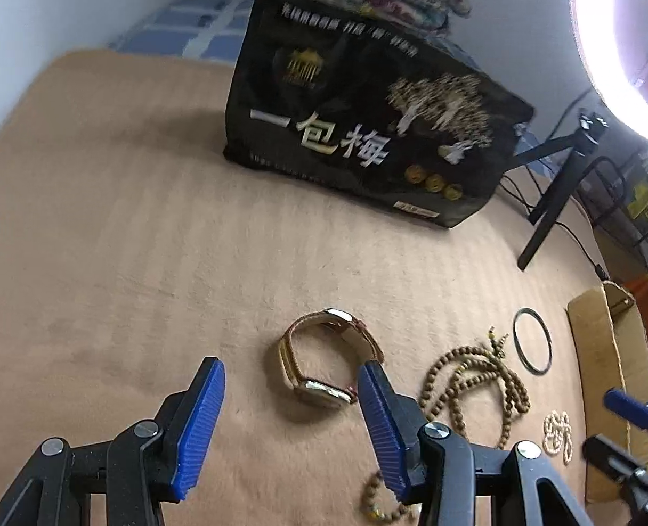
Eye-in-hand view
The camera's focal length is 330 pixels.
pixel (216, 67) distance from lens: 33.5 centimeters
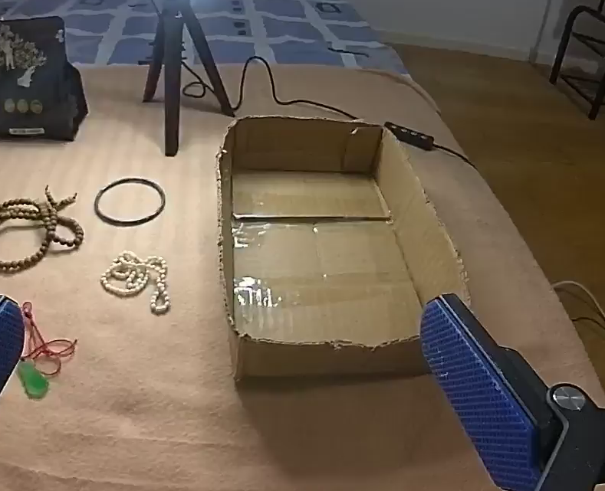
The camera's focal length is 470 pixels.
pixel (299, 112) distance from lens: 61.6 centimeters
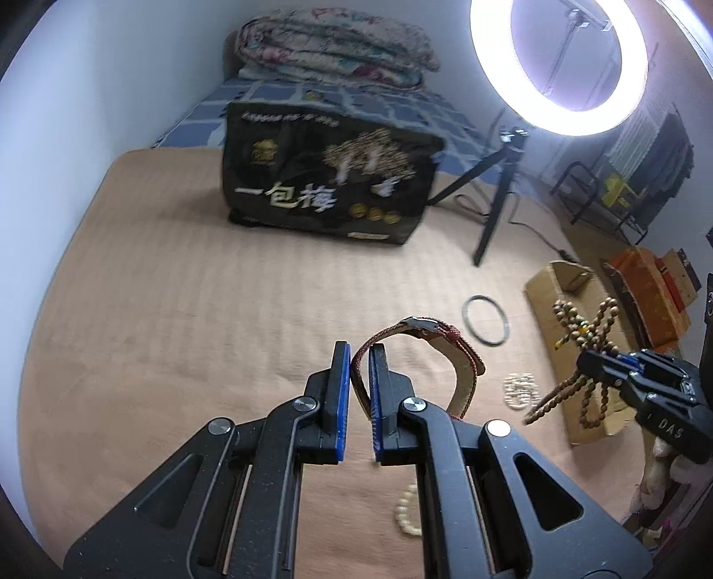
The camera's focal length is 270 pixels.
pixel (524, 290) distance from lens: 36.6 centimeters
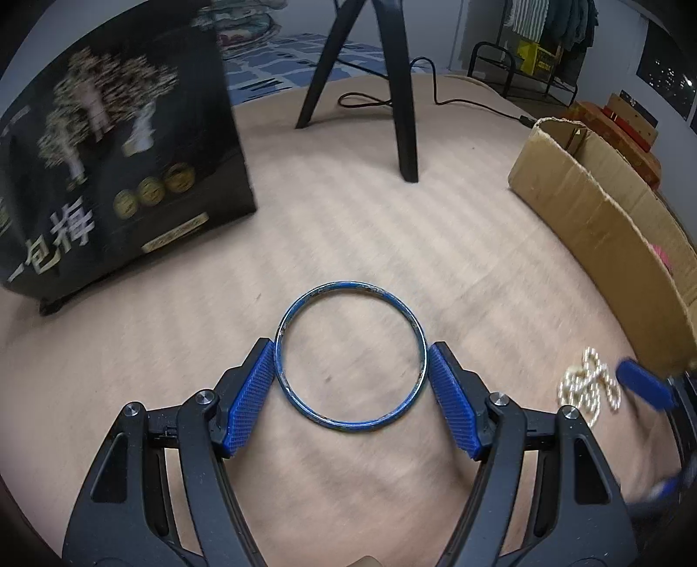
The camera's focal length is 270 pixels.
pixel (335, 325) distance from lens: 12.5 centimeters
